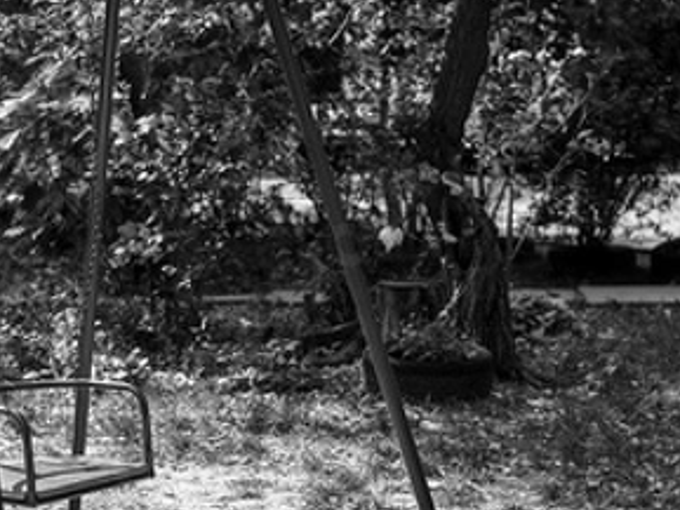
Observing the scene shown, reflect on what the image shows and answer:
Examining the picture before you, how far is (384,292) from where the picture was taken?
7.92 meters

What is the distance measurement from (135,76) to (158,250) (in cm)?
110

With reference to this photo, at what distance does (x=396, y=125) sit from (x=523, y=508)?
2.96m

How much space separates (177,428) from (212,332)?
74.3 inches

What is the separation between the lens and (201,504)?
5871 millimetres

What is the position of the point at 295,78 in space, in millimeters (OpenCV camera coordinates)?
(-117, -459, 4213)

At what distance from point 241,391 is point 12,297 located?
178 centimetres

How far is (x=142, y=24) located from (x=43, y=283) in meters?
2.01

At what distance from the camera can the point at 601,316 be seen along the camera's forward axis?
374 inches

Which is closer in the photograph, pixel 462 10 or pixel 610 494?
pixel 610 494

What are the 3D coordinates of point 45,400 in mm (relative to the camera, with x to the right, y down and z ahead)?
(-1396, 691, 7571)

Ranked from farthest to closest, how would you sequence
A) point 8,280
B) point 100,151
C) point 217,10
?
1. point 8,280
2. point 217,10
3. point 100,151

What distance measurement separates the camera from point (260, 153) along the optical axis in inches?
319

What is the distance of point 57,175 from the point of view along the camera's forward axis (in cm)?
814

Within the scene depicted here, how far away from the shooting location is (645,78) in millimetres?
9991

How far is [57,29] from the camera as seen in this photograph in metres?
7.71

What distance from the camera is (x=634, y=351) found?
8.50 meters

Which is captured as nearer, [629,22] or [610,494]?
[610,494]

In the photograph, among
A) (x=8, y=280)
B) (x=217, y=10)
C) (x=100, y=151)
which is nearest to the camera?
(x=100, y=151)

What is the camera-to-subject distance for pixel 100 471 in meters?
4.38

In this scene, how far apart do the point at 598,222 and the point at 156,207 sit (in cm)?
371

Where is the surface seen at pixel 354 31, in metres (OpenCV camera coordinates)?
(0.07, -1.13, 8.21)

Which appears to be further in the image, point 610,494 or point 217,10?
point 217,10
